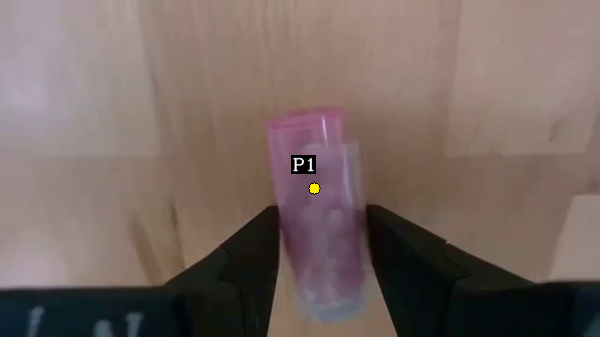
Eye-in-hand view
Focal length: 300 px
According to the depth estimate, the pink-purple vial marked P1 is 10 cm from the camera.
